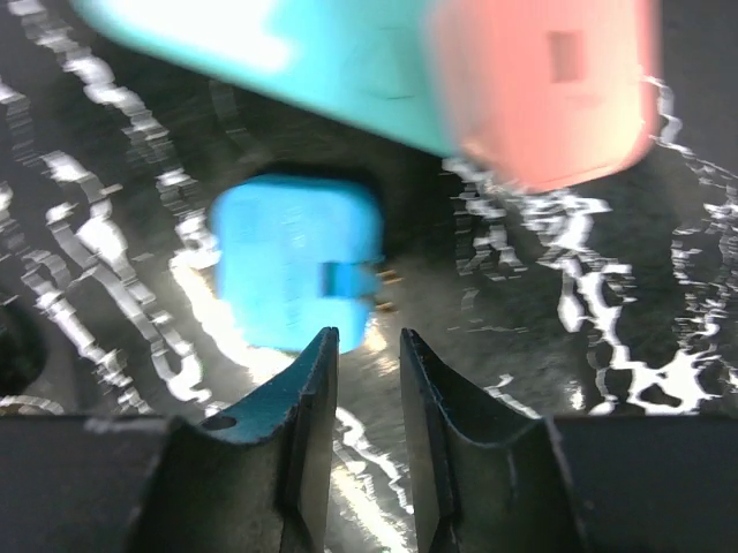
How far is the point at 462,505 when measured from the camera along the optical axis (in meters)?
0.06

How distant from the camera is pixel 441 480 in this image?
6.5 centimetres

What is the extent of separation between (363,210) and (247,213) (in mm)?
40

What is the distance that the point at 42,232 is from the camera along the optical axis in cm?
18.9

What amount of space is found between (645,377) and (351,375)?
0.12 metres

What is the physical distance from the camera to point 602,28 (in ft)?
0.23

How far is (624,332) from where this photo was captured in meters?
0.17

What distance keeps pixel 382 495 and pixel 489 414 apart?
17.1cm

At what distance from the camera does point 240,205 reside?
15.4 cm

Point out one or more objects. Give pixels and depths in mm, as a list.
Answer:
- teal-and-pink power strip [381, 69]: 107 mm

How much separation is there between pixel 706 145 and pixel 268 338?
163mm

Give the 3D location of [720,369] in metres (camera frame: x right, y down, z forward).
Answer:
(0.135, 0.034, 0.173)

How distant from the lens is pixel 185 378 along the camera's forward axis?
213 mm

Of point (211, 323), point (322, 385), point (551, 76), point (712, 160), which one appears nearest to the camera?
point (551, 76)

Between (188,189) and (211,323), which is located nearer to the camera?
(188,189)

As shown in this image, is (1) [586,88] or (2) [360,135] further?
(2) [360,135]

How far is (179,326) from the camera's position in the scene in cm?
20.0

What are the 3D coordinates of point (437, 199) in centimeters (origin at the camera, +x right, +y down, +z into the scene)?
(2.3, -2.9, 16.1)
